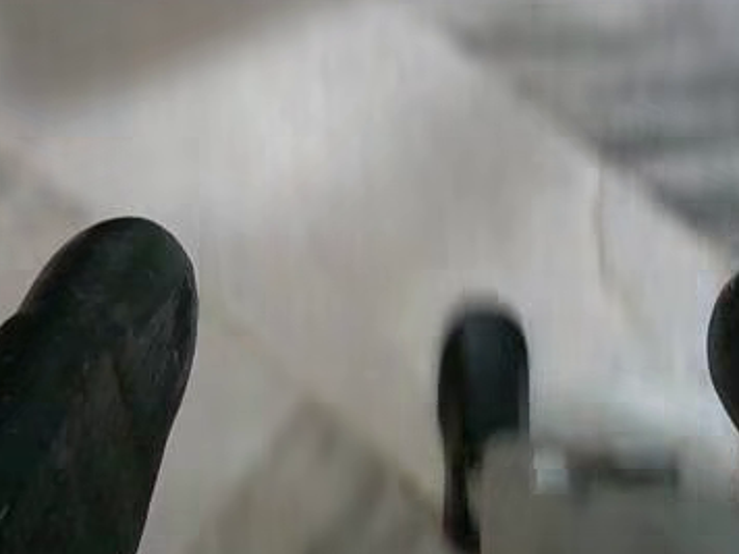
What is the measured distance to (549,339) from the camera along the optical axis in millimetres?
654

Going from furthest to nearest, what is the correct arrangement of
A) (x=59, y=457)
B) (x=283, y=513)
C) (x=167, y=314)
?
(x=283, y=513) > (x=167, y=314) > (x=59, y=457)

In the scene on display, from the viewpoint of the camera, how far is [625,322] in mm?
655

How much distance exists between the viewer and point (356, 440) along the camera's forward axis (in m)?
0.649

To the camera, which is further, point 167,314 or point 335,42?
point 335,42

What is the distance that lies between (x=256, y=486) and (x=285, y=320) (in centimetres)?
12.6

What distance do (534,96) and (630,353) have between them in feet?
0.711

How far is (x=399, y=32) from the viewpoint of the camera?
2.174 feet

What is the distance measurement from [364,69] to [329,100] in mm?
38

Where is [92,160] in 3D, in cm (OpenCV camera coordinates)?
(-21.3, -9.0, 65.7)

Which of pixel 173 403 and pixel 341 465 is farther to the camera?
pixel 341 465

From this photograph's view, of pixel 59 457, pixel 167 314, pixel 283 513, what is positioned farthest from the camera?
pixel 283 513

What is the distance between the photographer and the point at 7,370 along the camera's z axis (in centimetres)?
7.0

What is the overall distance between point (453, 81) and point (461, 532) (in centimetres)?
34.7

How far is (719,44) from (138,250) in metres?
0.678

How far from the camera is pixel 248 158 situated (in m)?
0.657

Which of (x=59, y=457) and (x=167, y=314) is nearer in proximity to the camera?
(x=59, y=457)

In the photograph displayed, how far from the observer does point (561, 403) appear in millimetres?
652

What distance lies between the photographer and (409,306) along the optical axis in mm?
653

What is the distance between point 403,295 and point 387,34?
0.682ft

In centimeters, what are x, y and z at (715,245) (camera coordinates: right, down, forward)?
(27.6, -2.5, 65.9)

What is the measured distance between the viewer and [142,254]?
0.095 metres

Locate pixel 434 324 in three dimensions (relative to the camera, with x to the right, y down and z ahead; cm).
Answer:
(5.2, 3.7, 65.3)
